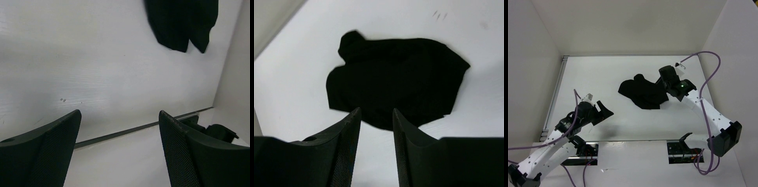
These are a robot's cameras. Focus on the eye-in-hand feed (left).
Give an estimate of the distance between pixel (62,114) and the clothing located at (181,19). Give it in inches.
12.7
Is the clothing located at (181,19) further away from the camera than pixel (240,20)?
no
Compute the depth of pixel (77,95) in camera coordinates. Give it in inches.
9.8
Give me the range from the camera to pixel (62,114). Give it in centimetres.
24.0
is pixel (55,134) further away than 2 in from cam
yes
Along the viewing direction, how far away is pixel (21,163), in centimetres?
6.5
